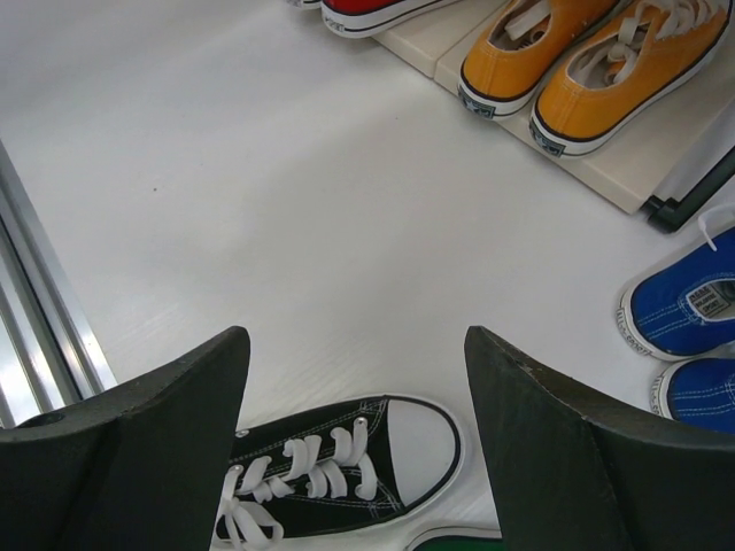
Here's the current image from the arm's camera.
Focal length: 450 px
Suppose someone mistakenly exchanged the positions of the black shoe at (x=350, y=465) and the outer blue shoe at (x=693, y=393). Would the black shoe at (x=350, y=465) end up on the right or left of the outer blue shoe at (x=693, y=393) from this camera's view?
Options: right | left
right
From the camera, which is not to the left of the other, the outer blue shoe at (x=693, y=393) or the black shoe at (x=350, y=465)?
Options: the outer blue shoe | the black shoe
the outer blue shoe
If a level laser beam moves upward across the image from its bottom, which of the placed blue shoe at (x=678, y=312) or the black shoe at (x=350, y=465) does it cross first?
Options: the black shoe | the placed blue shoe
the black shoe
